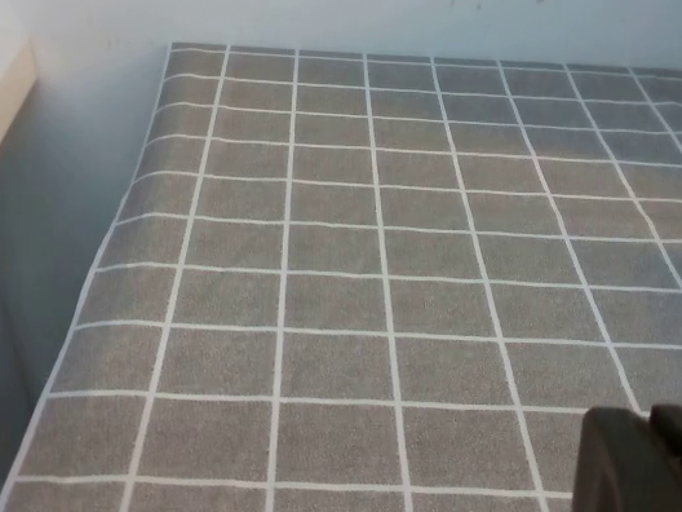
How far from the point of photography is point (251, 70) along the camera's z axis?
0.524 meters

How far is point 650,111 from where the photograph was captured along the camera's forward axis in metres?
0.508

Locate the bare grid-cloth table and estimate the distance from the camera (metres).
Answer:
(342, 270), 0.370 metres

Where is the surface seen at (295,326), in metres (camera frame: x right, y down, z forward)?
(-0.020, 0.031, 0.340)

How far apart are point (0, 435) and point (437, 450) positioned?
548mm

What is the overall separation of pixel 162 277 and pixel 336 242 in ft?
0.285

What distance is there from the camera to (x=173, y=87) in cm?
49.8

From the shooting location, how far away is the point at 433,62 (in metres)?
0.550

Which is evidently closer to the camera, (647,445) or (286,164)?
(647,445)

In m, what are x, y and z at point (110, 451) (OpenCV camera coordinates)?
(-0.083, 0.071, 0.282)

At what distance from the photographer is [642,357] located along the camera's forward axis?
0.338 m

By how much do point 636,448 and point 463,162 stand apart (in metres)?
0.366

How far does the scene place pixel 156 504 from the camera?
10.53 inches

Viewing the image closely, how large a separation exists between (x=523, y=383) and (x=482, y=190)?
139 mm

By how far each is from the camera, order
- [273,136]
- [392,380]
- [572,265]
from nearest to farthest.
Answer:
[392,380], [572,265], [273,136]

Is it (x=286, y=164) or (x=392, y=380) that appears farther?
(x=286, y=164)

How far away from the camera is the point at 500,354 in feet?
1.096

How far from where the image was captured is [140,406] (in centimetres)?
29.9
